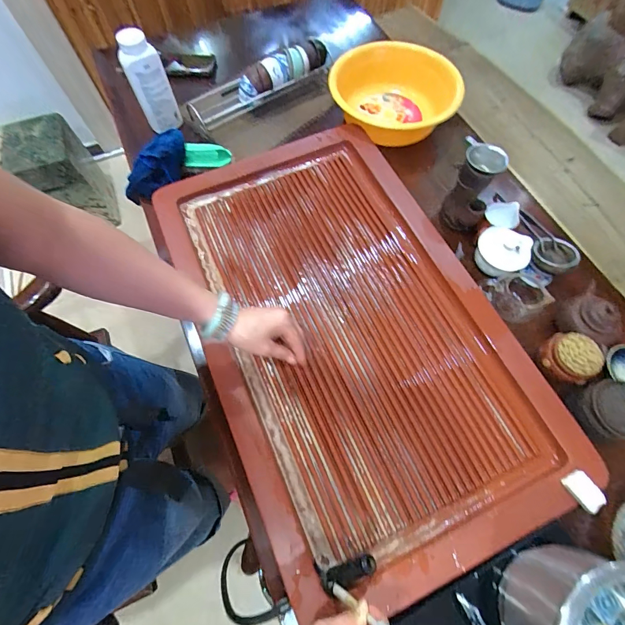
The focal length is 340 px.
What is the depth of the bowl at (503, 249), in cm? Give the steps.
Edge pixels: (474, 252), (531, 252)
Physical span ≈ 10.6 cm
Span in the image = 531 - 474 = 57 px
Depth = focal length * physical span / span in the image = 340 * 10.6 / 57 = 63.2 cm
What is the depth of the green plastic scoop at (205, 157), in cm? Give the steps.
Edge pixels: (184, 155), (232, 157)
Physical span ≈ 10.2 cm
Span in the image = sqrt((232 - 184)^2 + (157 - 155)^2) = 48 px
Depth = focal length * physical span / span in the image = 340 * 10.2 / 48 = 72.2 cm
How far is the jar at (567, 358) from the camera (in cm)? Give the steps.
Edge pixels: (537, 358), (605, 358)
Physical span ≈ 10.6 cm
Span in the image = 605 - 537 = 68 px
Depth = focal length * physical span / span in the image = 340 * 10.6 / 68 = 53.0 cm
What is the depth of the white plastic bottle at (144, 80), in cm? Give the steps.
Edge pixels: (125, 27), (169, 130)
Physical span ≈ 23.5 cm
Span in the image = sqrt((169 - 125)^2 + (130 - 27)^2) = 112 px
Depth = focal length * physical span / span in the image = 340 * 23.5 / 112 = 71.3 cm
